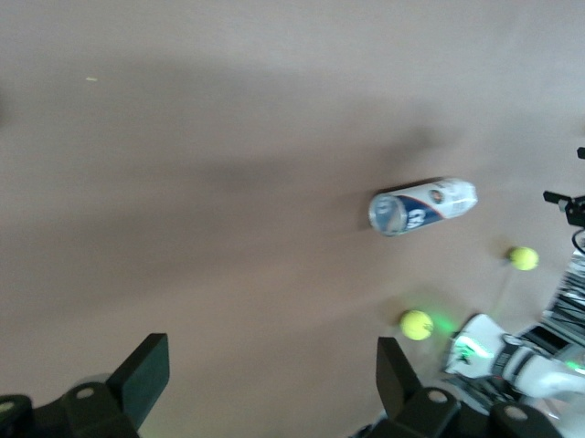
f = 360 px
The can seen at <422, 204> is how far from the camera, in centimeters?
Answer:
57.9 cm.
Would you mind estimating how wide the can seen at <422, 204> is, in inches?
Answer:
3.2 in.
